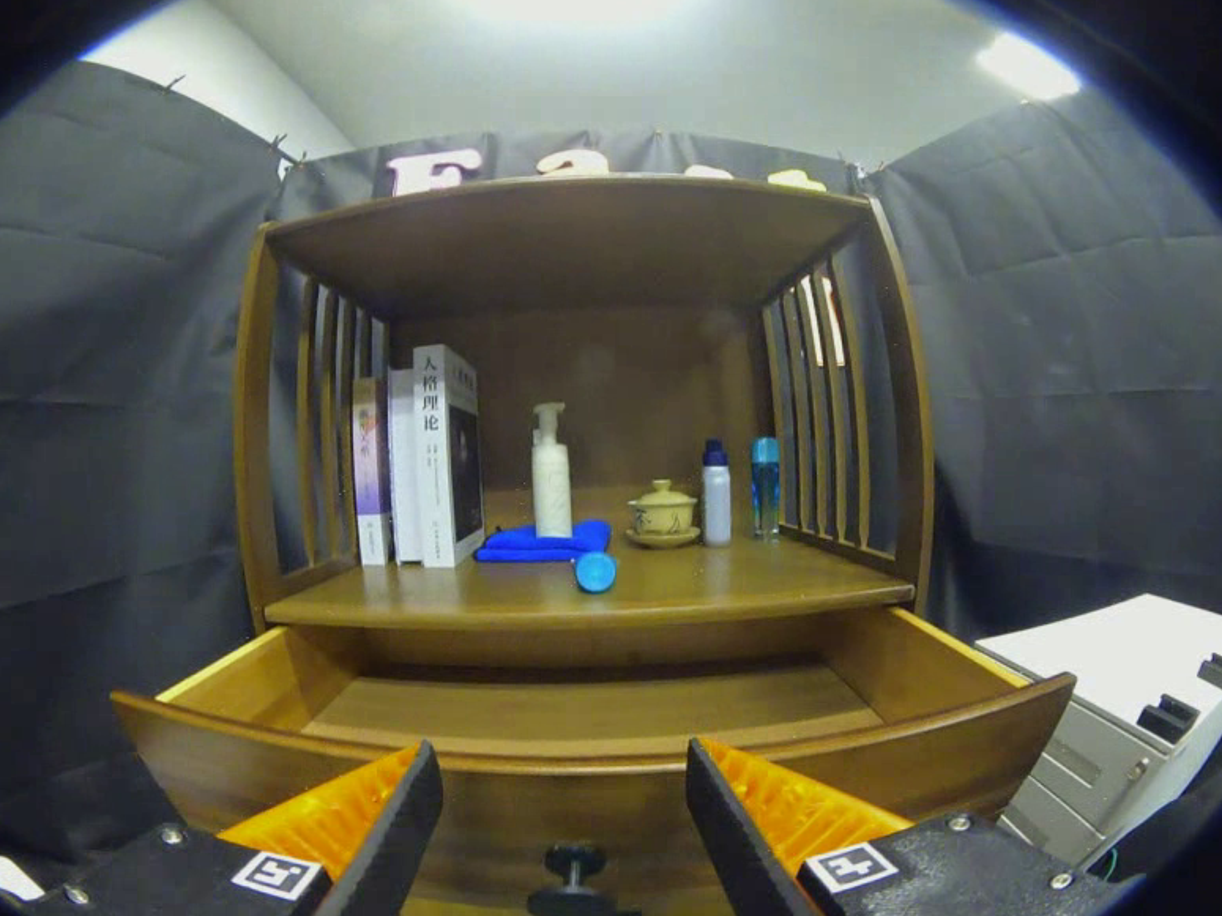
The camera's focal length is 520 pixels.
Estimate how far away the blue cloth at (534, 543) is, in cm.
58.8
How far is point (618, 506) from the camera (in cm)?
70.9
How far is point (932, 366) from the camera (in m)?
0.97
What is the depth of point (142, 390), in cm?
72.9
